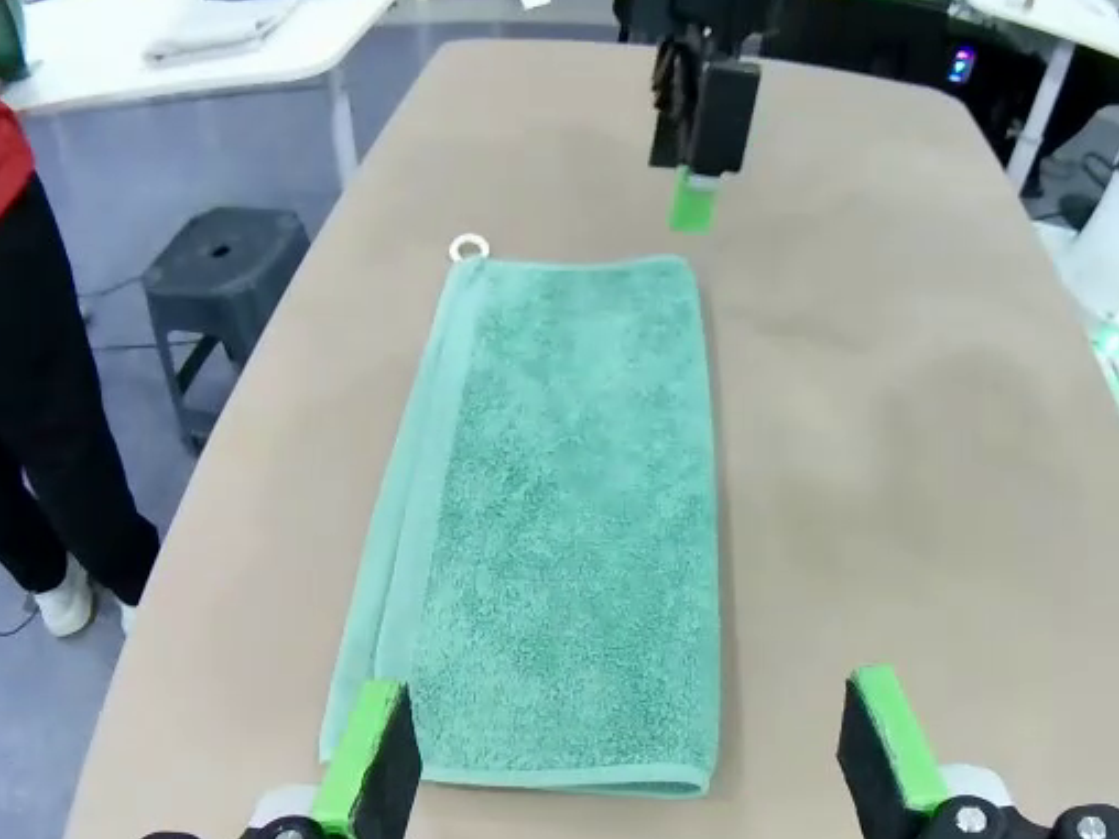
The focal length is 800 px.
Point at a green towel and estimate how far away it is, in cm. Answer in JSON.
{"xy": [538, 573], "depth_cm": 39.3}
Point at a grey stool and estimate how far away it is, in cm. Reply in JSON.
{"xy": [216, 282], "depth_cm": 120.6}
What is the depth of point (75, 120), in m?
2.490
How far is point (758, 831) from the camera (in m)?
0.320
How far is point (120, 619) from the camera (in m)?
1.279
